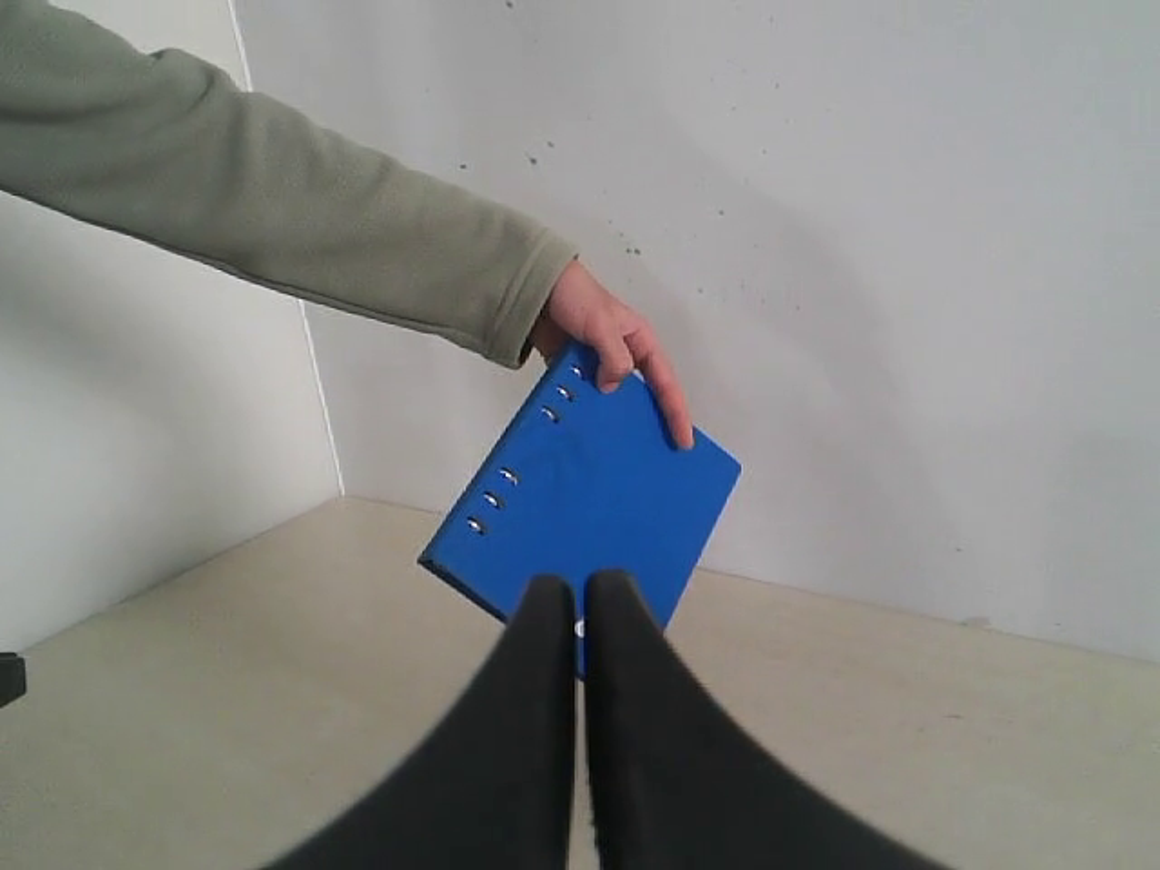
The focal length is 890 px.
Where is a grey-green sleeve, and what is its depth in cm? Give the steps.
Location: (138, 144)
Endpoints: (234, 273), (293, 111)
Apparent span = sqrt((293 - 234)**2 + (273 - 111)**2) = 172 px
True span ~ 9.2 cm
Distance = focal length * true span / apparent span = 890 * 9.2 / 172 = 47.6 cm
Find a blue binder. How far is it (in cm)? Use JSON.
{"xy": [586, 488], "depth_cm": 50.7}
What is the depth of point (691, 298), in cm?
77.3
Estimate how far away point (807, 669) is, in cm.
71.2
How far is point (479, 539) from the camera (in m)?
0.460
